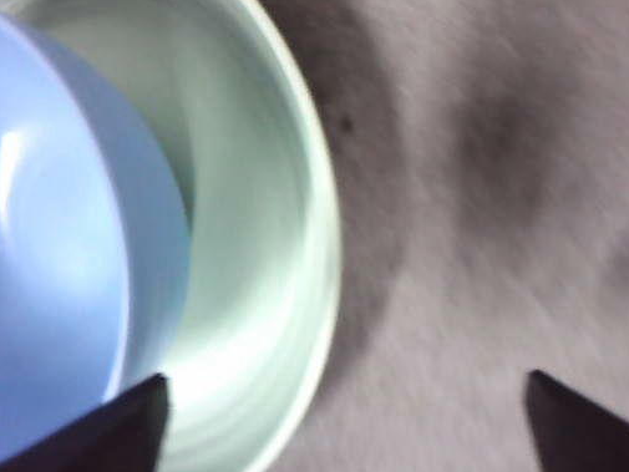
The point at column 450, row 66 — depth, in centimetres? ~15.7 centimeters
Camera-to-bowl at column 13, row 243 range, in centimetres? ~21.1 centimeters
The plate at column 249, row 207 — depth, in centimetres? ~18.5 centimeters
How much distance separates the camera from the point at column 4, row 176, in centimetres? ~20.7 centimeters
